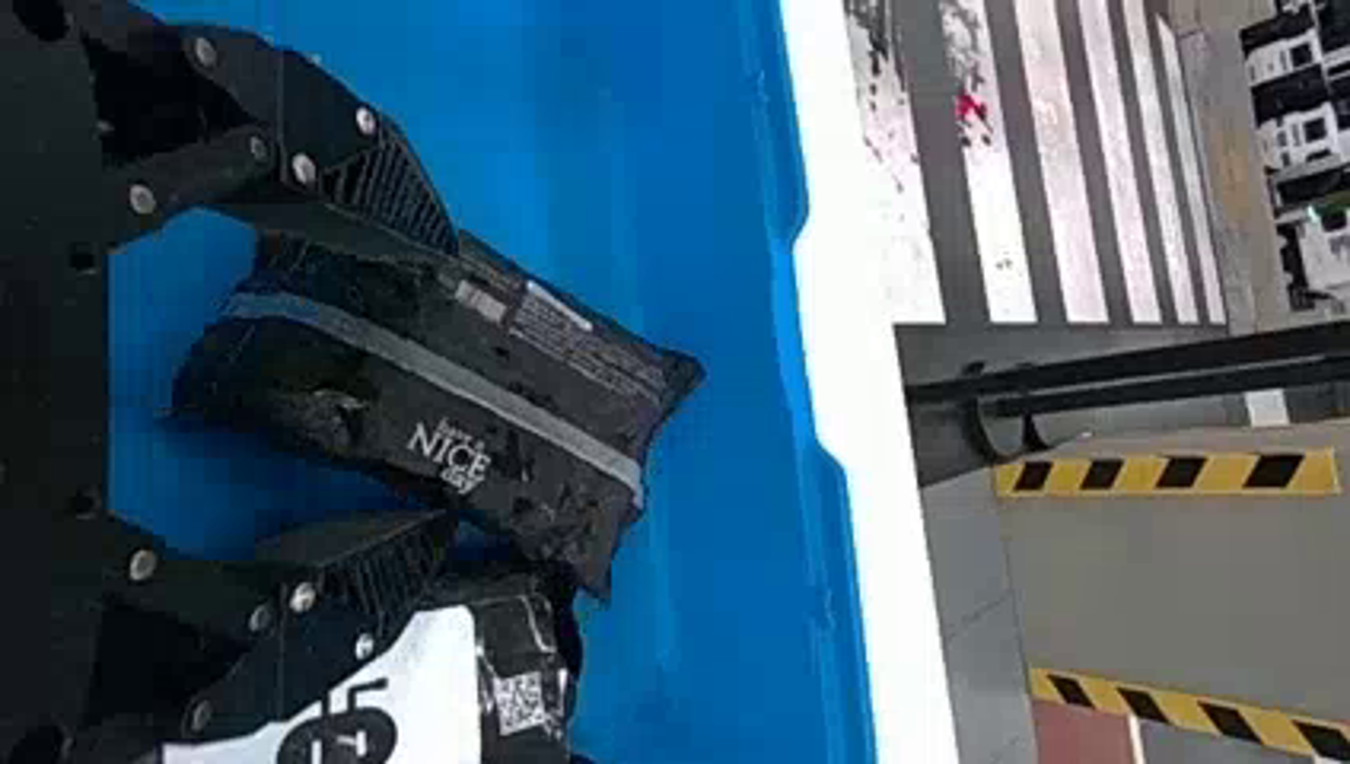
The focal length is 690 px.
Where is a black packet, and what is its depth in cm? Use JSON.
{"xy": [434, 374], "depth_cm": 17.9}
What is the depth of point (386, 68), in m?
0.22
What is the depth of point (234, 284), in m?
0.18
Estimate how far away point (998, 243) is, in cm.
243.8
